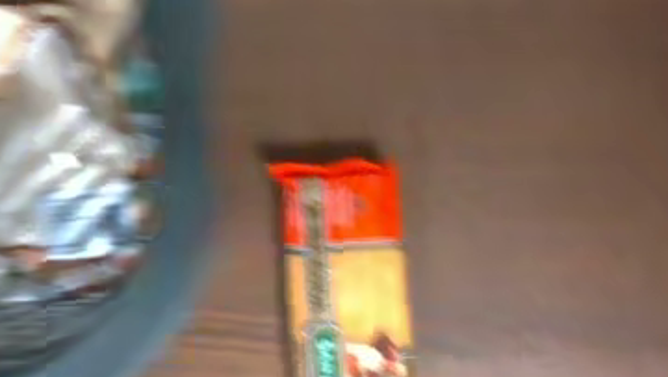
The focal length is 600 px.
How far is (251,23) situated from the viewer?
46.8cm

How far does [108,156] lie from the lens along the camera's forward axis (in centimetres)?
33.6

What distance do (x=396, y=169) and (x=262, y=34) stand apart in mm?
146

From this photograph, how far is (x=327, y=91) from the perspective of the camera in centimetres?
46.5

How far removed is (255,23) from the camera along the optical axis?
468 mm

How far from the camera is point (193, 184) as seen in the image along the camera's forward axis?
44.8cm

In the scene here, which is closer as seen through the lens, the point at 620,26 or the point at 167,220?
the point at 167,220

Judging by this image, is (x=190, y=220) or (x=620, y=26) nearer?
(x=190, y=220)

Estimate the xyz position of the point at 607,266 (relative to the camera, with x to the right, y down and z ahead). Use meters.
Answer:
(0.202, 0.059, 0.463)

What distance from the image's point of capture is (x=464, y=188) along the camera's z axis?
1.518 ft

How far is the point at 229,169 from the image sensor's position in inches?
17.77

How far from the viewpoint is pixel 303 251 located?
0.419 m

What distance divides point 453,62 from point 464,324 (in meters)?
0.198

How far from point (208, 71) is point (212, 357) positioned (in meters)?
0.216

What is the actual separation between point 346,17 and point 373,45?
0.100 feet

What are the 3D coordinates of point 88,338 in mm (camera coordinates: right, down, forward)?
(-183, 112, 427)

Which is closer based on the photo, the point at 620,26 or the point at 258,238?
the point at 258,238

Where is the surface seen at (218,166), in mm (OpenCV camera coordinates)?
(-88, -17, 451)

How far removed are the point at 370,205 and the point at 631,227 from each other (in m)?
0.203

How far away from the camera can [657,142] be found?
1.572 feet

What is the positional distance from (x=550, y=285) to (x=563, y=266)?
0.017 metres
